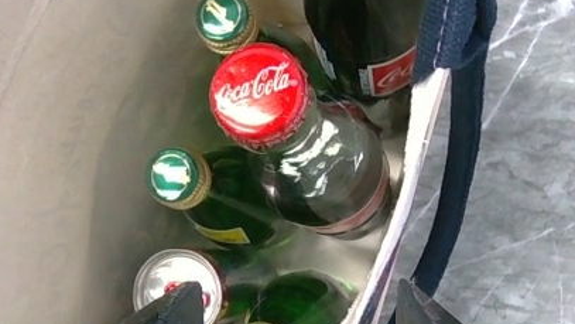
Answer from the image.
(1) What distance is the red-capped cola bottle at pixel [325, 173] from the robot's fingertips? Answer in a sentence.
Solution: The gap between the jaw tips and the red-capped cola bottle at pixel [325, 173] is about 0.077 meters.
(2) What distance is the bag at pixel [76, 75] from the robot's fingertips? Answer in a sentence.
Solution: The gap between the jaw tips and the bag at pixel [76, 75] is about 0.170 meters.
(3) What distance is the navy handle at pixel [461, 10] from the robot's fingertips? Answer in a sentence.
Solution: The gap between the jaw tips and the navy handle at pixel [461, 10] is about 0.092 meters.
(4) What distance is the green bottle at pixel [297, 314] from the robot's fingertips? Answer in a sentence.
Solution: The gap between the jaw tips and the green bottle at pixel [297, 314] is about 0.154 meters.
